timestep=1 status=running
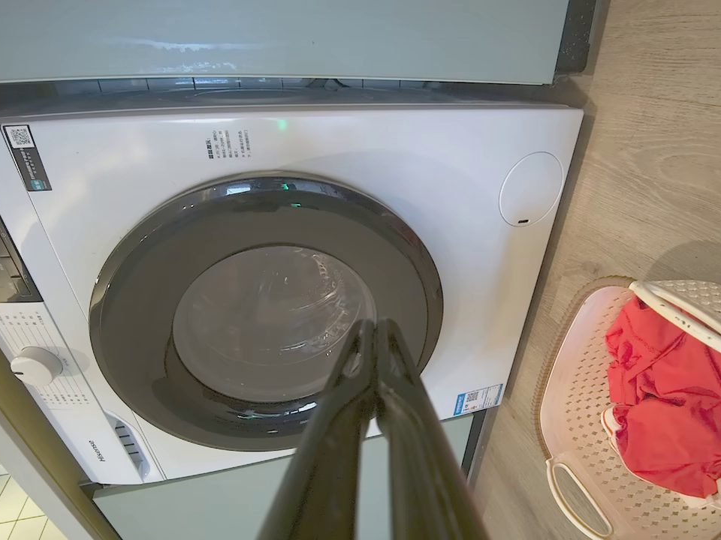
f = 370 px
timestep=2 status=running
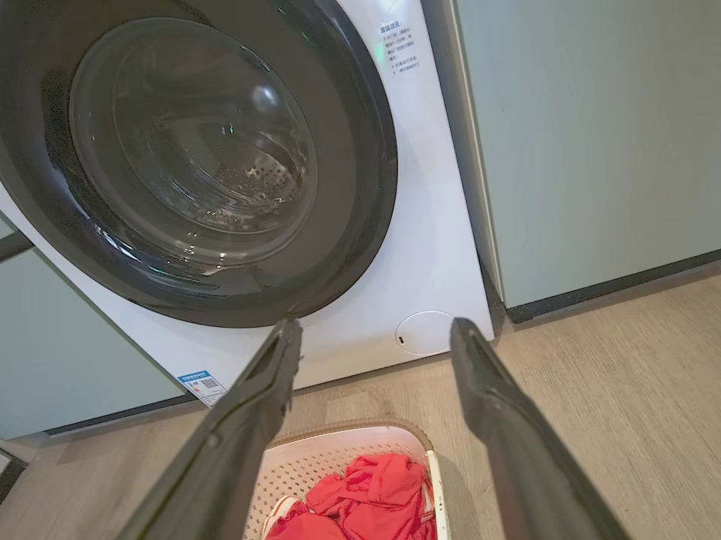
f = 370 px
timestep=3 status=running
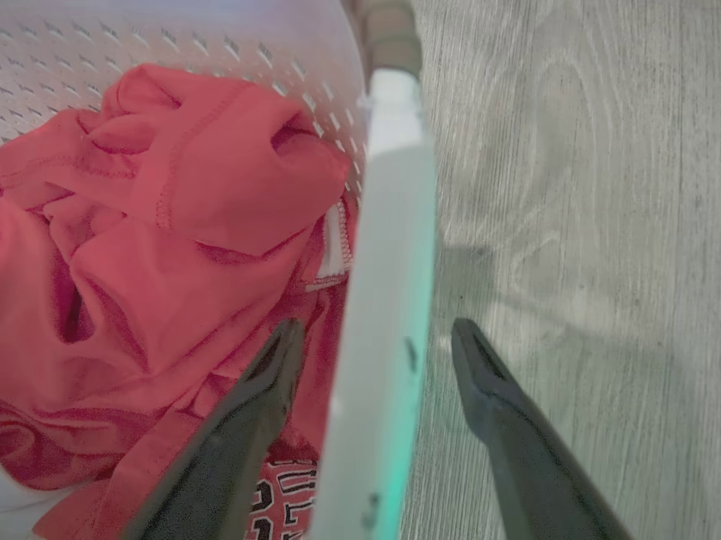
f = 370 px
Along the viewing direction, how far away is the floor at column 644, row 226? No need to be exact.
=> 20 centimetres
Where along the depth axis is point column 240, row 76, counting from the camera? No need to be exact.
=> 14 centimetres
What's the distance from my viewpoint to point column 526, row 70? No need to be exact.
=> 23 centimetres
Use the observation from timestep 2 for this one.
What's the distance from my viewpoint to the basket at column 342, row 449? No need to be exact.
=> 52 centimetres
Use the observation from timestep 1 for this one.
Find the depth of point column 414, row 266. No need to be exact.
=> 52 centimetres
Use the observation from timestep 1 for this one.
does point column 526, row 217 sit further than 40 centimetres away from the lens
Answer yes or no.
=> yes
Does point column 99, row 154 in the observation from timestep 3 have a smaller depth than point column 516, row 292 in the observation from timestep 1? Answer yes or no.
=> yes
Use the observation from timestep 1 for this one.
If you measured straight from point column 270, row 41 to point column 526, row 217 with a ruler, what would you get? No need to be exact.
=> 43 centimetres
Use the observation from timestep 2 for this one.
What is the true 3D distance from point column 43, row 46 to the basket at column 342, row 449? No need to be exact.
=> 58 centimetres
